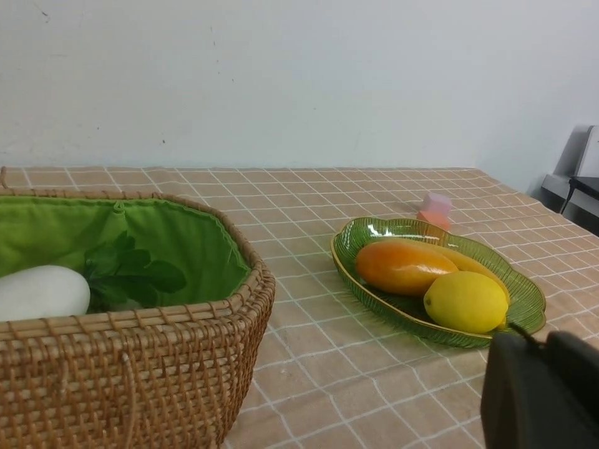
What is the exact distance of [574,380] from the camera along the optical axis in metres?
0.097

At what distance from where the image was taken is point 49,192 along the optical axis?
41.2cm

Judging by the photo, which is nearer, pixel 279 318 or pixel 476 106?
pixel 279 318

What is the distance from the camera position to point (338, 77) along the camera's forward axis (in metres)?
0.924

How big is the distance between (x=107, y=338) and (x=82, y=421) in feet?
0.160

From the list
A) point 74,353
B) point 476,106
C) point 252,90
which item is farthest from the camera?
point 476,106

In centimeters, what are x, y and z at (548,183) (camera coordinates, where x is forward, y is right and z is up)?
(144.6, 64.5, 10.7)

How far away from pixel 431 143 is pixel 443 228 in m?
0.351

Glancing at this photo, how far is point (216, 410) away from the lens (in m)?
0.364

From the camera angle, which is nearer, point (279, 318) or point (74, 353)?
point (74, 353)

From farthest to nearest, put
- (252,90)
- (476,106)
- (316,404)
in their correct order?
(476,106)
(252,90)
(316,404)

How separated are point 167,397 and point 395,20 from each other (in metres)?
0.768

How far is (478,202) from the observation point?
1.037 meters

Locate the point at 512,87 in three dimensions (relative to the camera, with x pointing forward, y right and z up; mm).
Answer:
(1169, 444, 285)

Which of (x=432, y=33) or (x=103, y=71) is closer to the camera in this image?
(x=103, y=71)

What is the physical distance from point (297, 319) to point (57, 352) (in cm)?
31.4

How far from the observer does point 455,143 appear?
46.05 inches

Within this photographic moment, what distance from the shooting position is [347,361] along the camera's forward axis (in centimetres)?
53.2

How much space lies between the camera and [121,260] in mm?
420

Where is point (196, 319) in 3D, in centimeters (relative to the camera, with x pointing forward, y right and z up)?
(33.1, -6.0, -5.6)

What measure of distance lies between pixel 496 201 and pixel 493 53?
0.935 feet

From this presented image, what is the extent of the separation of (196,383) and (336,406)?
17.1cm

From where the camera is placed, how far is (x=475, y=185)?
1.134 m
